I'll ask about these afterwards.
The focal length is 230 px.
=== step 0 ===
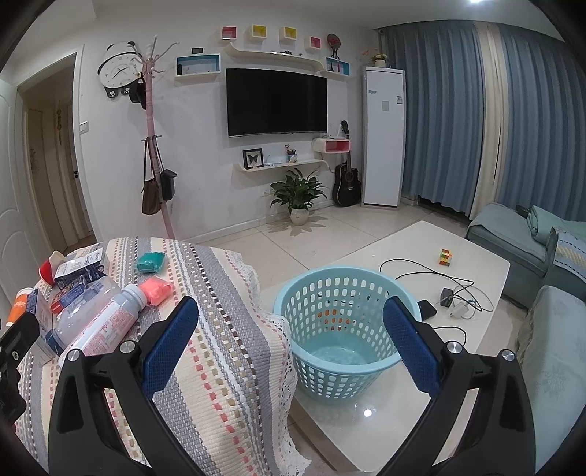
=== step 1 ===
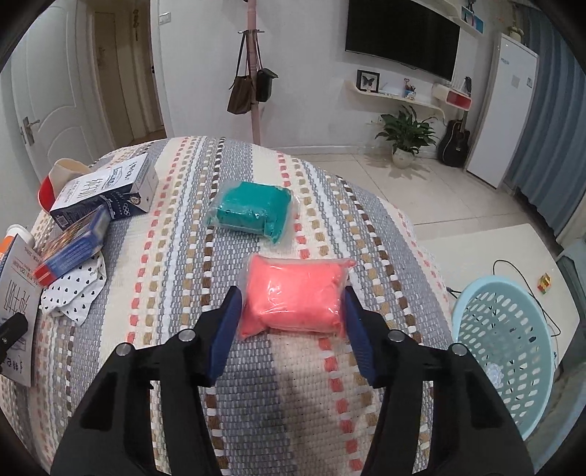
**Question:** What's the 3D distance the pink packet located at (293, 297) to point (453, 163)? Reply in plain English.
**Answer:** ~2.56 m

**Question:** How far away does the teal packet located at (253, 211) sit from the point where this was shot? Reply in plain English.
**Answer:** 0.15 m from the camera.

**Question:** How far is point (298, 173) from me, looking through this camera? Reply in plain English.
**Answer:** I'd say 0.21 m.

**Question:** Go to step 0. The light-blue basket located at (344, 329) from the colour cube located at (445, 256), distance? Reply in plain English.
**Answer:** 0.67 m

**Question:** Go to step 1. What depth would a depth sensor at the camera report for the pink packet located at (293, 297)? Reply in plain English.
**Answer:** Estimated at 0.11 m.

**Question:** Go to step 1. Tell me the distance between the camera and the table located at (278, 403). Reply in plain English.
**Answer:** About 0.09 m.

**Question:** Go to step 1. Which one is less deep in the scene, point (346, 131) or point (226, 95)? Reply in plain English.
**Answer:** It looks like point (226, 95) is nearer.

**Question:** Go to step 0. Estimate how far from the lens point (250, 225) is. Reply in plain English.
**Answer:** It's roughly 2.17 m from the lens.

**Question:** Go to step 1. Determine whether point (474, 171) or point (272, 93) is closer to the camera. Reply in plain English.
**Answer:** Point (272, 93) is nearer the lens.

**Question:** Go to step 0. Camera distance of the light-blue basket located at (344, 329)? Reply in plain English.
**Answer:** Its depth is about 0.54 m.

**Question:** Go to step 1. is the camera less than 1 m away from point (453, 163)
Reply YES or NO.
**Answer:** NO

